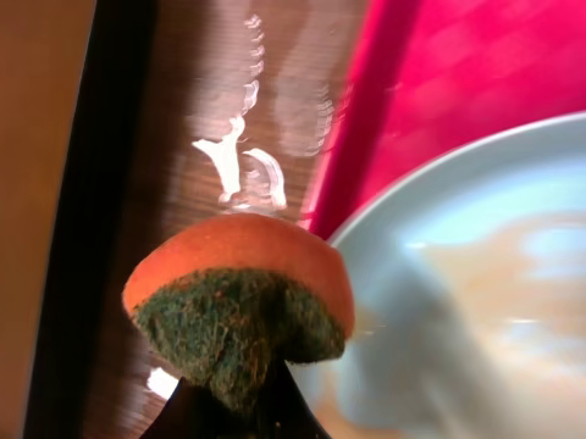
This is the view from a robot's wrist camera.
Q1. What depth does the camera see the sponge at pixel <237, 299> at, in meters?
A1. 0.07 meters

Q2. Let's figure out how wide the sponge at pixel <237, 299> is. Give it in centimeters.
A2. 4 centimeters

